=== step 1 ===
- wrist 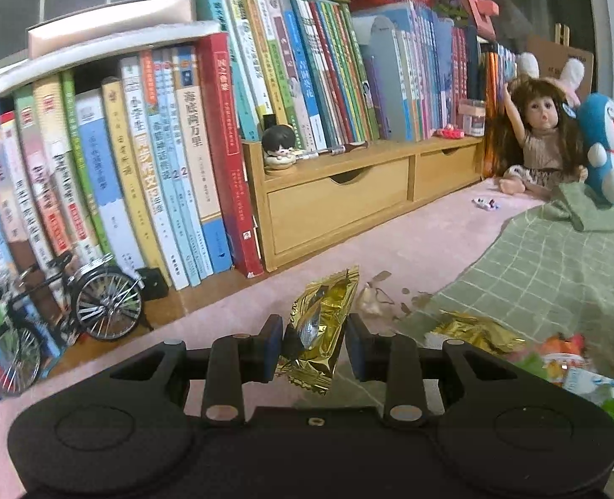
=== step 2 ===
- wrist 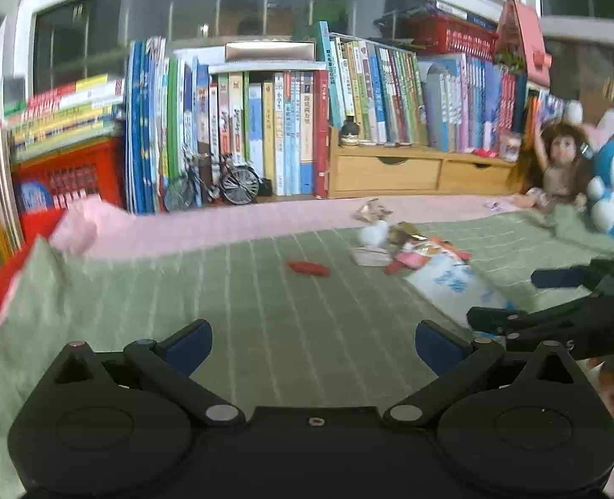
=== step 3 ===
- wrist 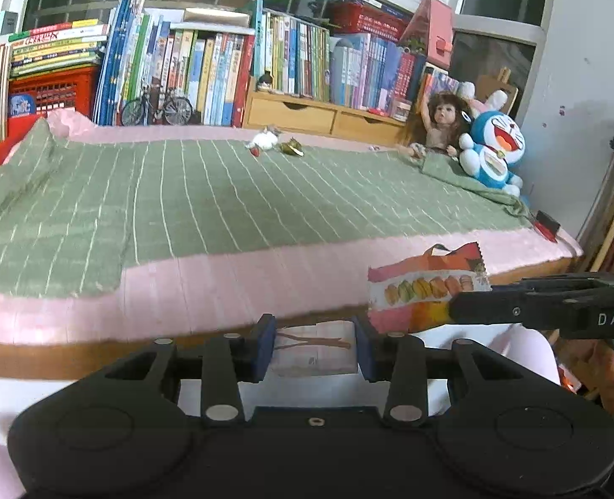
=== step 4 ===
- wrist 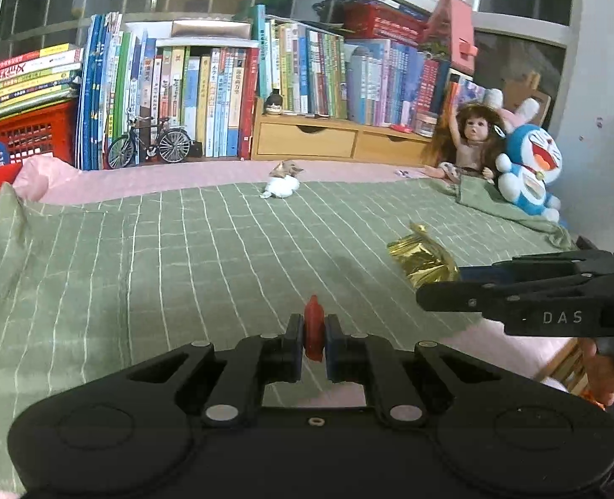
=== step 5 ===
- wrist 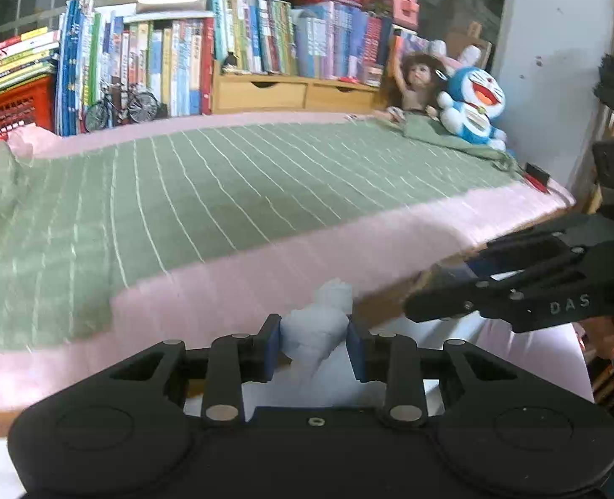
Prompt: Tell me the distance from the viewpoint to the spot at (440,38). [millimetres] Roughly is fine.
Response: 812 millimeters.

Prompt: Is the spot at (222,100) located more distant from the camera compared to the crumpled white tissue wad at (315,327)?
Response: Yes.

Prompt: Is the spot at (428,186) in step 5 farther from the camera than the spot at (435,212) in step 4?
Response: No.

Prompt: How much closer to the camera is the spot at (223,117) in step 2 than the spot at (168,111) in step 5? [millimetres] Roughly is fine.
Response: 134 millimeters.

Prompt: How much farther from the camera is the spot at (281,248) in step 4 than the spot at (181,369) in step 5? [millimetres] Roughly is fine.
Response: 264 millimeters.

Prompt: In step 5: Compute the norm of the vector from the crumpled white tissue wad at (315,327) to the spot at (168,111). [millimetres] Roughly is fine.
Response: 680 millimeters.

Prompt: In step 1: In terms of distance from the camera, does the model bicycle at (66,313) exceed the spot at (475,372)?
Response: Yes.

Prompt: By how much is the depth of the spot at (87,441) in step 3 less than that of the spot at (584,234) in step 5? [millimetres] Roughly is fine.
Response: 97 millimeters.

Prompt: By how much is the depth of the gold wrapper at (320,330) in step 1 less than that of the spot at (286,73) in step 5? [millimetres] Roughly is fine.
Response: 603 millimeters.

